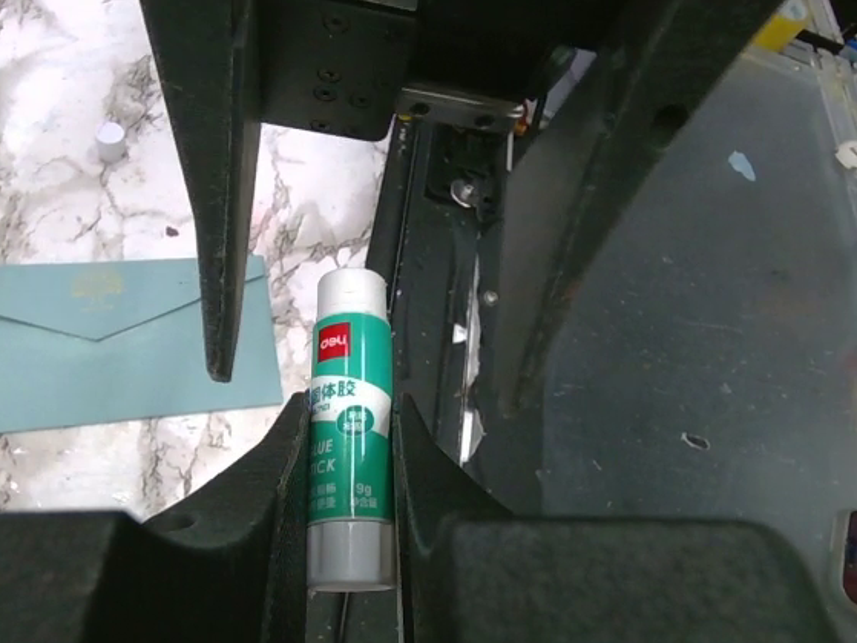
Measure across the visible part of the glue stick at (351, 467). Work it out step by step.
Real span: about 7.3 cm
Endpoints: (351, 269), (351, 591)
Span in the image = 591 - 269 = 322 px
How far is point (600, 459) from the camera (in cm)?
44.1
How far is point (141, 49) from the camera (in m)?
0.483
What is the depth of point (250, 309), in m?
0.413
